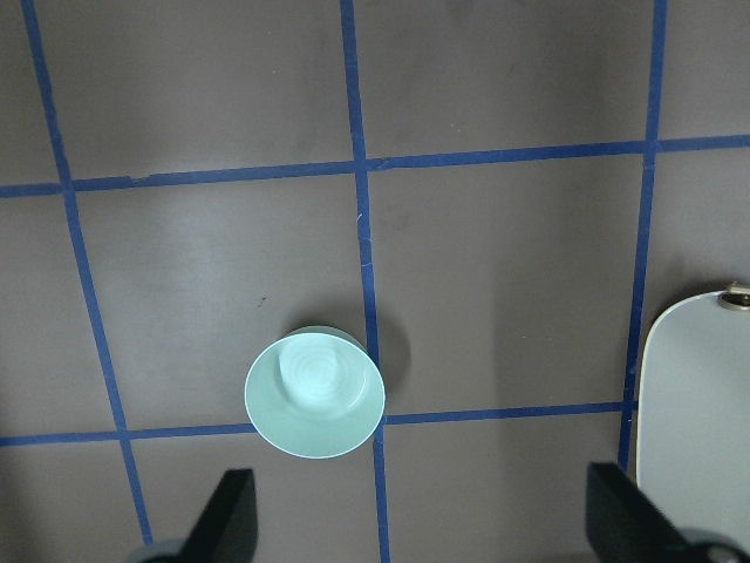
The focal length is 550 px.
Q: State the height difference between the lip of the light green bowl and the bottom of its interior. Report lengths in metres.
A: ~0.041 m
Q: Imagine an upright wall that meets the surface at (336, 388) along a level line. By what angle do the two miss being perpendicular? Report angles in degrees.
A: ~2 deg
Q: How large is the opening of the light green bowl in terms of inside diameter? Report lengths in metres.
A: ~0.111 m
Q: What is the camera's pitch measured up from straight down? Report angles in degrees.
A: ~17 deg
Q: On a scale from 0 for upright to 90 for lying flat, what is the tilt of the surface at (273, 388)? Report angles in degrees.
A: ~29 deg
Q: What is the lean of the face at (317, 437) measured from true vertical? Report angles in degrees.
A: ~18 deg
